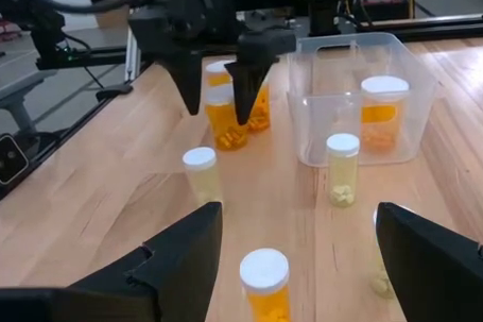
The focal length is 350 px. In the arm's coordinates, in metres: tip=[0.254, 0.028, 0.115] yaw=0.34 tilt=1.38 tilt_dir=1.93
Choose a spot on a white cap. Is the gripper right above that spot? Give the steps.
White cap: at (265, 271)
Going straight down, the gripper lands: below the picture
Offset right in the picture ≈ -0.020 m
Offset up in the picture ≈ 0.033 m
Picture right, in the arm's axes = (cos(yaw), sin(yaw)) = (cos(0.34), sin(0.34)) = (0.943, 0.333)
Picture up, in the arm's axes = (-sin(yaw), cos(yaw)) = (-0.333, 0.943)
Move = offset right × picture right + offset up × picture up = -0.020 × (0.943, 0.333) + 0.033 × (-0.333, 0.943) = (-0.030, 0.024) m
Target = tip + move = (0.254, 0.028) + (-0.030, 0.024) = (0.224, 0.052) m
Length of the move = √((-0.030)² + 0.024²) = 0.038 m
Lined up (within 0.02 m)? 0.038 ≥ 0.02, so no
